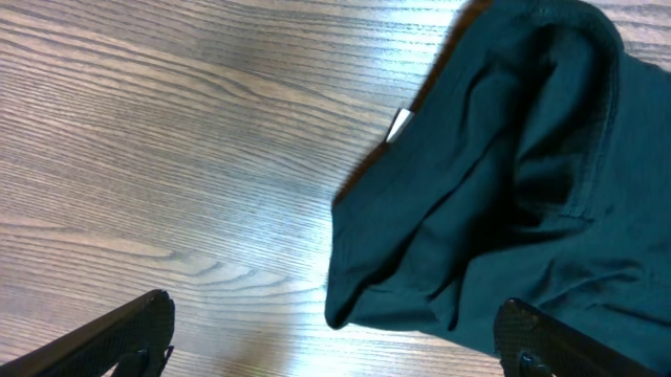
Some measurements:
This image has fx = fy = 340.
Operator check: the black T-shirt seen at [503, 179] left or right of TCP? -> right
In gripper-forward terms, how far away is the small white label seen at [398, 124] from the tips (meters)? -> roughly 0.168 meters
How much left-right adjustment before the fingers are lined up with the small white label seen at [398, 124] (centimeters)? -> right 4.4 centimeters
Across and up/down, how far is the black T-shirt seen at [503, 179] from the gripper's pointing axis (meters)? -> right 0.119 meters; down 0.028 meters
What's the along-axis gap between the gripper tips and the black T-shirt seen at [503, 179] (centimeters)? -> roughly 15.0 centimeters
